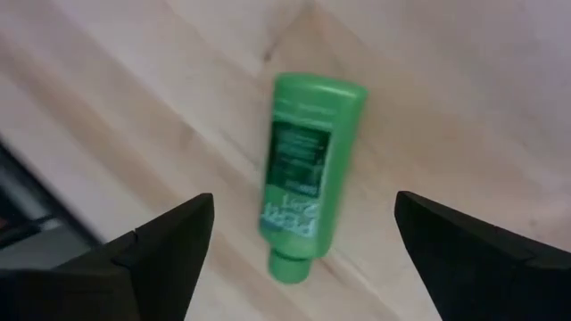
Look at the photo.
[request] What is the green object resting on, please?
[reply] A light brown, wood-like surface
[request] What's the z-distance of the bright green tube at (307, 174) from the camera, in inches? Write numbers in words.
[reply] five inches
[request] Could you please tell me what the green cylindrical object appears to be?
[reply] A battery
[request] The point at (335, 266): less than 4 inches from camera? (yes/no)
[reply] no
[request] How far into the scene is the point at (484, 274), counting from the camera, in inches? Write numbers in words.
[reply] three inches
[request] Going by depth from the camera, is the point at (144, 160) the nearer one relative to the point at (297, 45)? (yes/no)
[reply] no
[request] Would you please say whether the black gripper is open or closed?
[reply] Open
